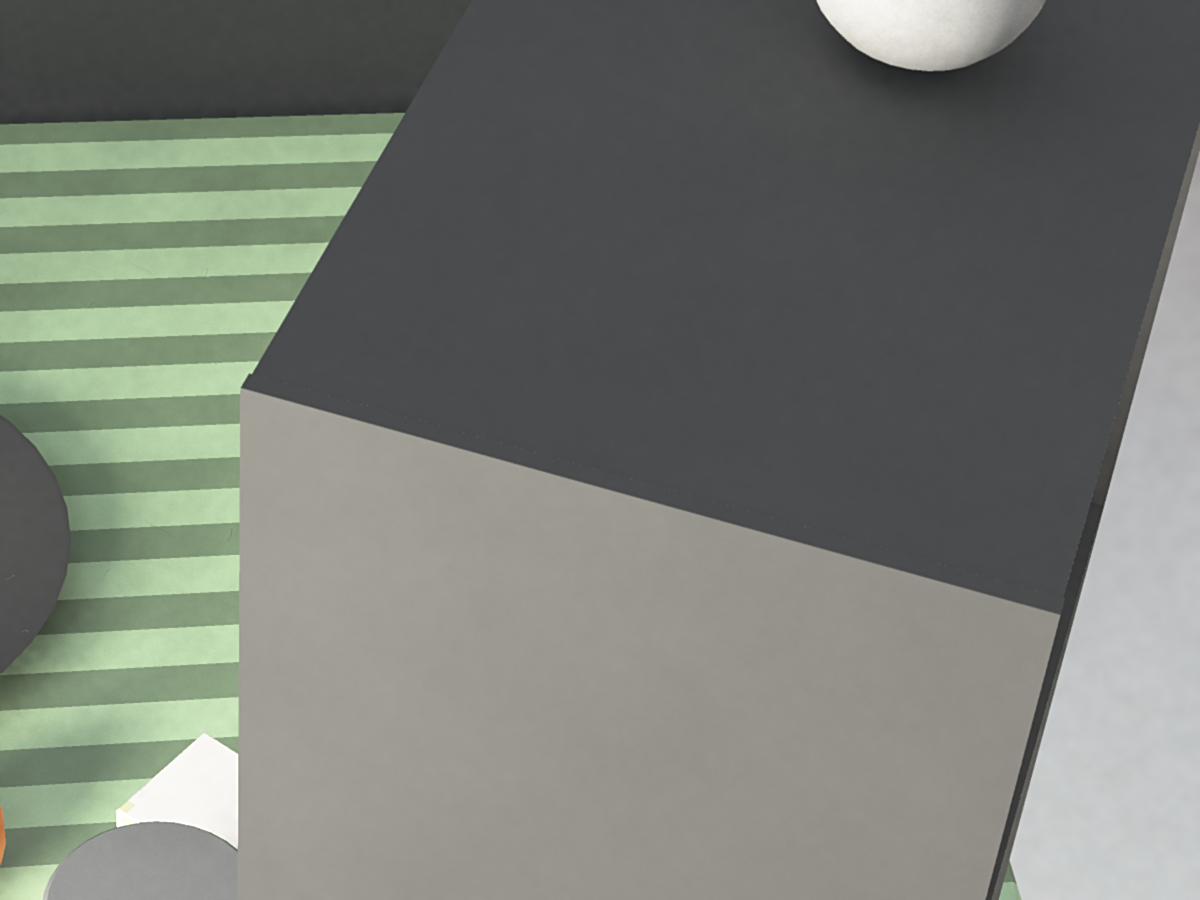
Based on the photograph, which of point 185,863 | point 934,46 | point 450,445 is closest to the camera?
point 450,445

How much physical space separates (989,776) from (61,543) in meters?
0.79

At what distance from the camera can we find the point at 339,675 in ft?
2.64

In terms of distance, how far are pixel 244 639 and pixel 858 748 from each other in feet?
0.51

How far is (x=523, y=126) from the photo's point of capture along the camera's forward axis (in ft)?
2.71

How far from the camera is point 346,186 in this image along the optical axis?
5.603 ft

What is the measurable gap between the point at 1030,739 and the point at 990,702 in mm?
340

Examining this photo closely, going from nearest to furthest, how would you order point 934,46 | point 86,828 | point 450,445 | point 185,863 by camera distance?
point 450,445 < point 934,46 < point 185,863 < point 86,828

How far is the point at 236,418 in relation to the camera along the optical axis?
1.57 m

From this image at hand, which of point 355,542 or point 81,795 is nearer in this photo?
point 355,542

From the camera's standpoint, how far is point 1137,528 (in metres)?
2.84

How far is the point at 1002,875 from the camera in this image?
130.5cm

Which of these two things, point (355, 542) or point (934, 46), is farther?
point (934, 46)

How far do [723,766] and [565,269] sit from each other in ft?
0.41

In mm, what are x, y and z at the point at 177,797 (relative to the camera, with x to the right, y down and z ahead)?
(-175, 144, 1343)

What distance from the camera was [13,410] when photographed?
5.140ft

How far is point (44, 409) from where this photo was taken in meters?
1.57

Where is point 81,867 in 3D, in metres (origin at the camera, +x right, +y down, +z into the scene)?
(-0.193, 0.155, 1.204)

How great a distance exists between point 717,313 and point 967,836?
13.9 centimetres

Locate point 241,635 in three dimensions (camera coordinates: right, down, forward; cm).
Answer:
(-8.9, 4.6, 80.5)

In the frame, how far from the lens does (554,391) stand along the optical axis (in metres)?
0.76

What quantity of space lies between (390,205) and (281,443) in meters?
0.08
